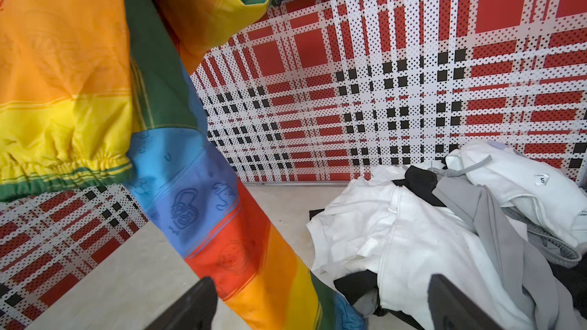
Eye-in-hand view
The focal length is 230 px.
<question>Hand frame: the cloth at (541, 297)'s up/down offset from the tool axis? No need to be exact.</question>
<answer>Roughly 6 inches down.</answer>
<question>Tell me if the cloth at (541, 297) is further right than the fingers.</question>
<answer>Yes.</answer>
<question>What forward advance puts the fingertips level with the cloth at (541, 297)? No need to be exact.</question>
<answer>4 inches more.</answer>
